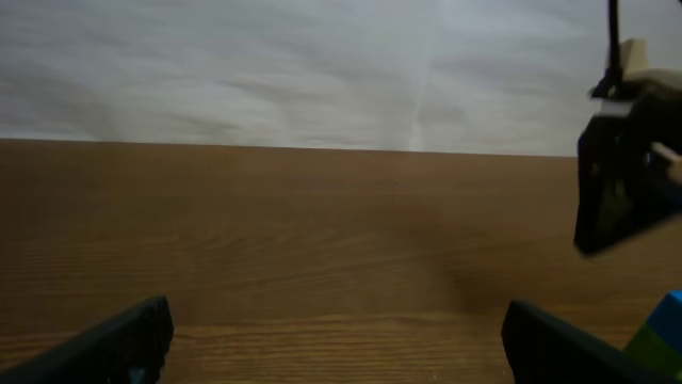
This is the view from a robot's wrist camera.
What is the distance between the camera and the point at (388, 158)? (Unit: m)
0.633
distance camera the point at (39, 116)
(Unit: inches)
21.3
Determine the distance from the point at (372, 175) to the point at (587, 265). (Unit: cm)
30.9
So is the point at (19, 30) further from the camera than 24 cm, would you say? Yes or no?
Yes
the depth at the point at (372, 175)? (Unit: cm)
56.5
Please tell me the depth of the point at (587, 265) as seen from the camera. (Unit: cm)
41.3
